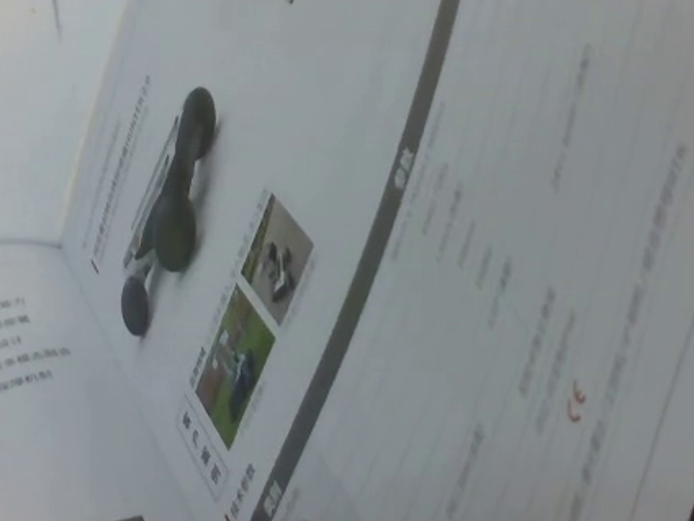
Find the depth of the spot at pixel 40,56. 32.7 cm
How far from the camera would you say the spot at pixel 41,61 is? 32.8 cm
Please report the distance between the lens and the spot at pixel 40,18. 31.9 cm
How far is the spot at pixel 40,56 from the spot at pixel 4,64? 1.2 cm
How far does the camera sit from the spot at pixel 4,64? 32.2 cm
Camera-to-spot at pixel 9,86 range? 32.8 cm
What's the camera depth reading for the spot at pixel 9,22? 31.4 cm
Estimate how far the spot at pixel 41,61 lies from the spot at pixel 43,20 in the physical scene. 1.4 cm
